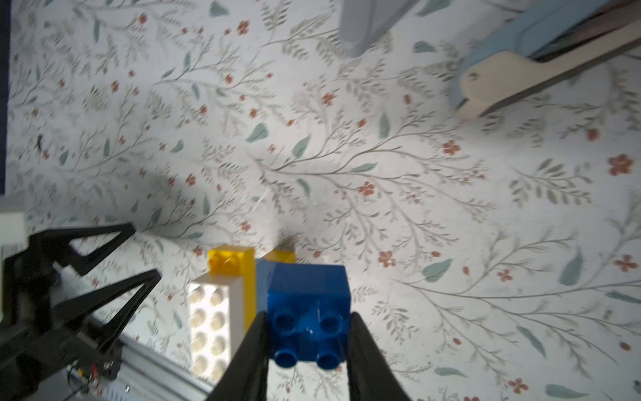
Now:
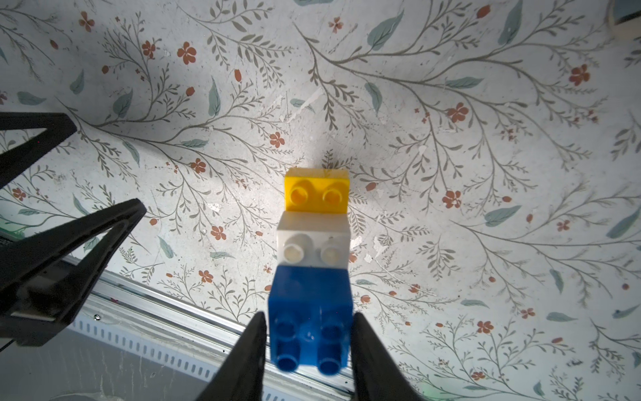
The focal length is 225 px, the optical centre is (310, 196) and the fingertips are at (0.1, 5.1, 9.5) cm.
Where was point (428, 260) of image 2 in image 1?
[384, 321]
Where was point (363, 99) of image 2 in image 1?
[297, 189]
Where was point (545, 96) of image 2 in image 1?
[431, 167]
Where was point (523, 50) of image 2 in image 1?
[399, 140]
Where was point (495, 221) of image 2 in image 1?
[433, 276]
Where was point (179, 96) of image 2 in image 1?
[186, 205]
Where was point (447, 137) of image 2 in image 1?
[365, 208]
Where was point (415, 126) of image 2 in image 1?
[338, 203]
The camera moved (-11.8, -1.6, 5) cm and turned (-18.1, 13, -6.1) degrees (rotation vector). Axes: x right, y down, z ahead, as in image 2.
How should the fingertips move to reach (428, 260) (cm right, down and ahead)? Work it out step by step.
Match in image 1: (384, 321)
Lens distortion: small
Corrected for the turn = (384, 321) rotated by (18.1, -13, 6.1) degrees = (317, 240)
Shift in x = 317 - 428 = -111 px
Pixels from centre = 317 - 310 = 7 px
Depth = (focal length * move right - pixels from centre * move ahead) / shift = (225 * (-11.8) - 7 * 5) / (-111) = (-2655 - 35) / (-111) = -2690 / (-111) = 24.2 cm
Right of the camera ≈ 12.7 cm
Down from the camera ≈ 6.4 cm
From the fingertips = (right, down, depth) - fingertips = (12.7, 6.4, 24.2) - (0.1, 5.1, 9.5) = (12.6, 1.3, 14.7) cm
Would closing now pinch that exact spot? no
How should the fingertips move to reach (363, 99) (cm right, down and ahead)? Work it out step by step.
Match in image 1: (297, 189)
Lens distortion: small
Corrected for the turn = (297, 189) rotated by (18.1, -13, 6.1) degrees = (246, 108)
Shift in x = 246 - 363 = -117 px
Pixels from centre = 246 - 310 = -64 px
Depth = (focal length * move right - pixels from centre * move ahead) / shift = (225 * (-11.8) - (-64) * 5) / (-117) = (-2655 - (-320)) / (-117) = -2335 / (-117) = 20.0 cm
Right of the camera ≈ 4.7 cm
Down from the camera ≈ -8.1 cm
From the fingertips = (right, down, depth) - fingertips = (4.7, -8.1, 20.0) - (0.1, 5.1, 9.5) = (4.6, -13.2, 10.5) cm
Would closing now pinch that exact spot? no
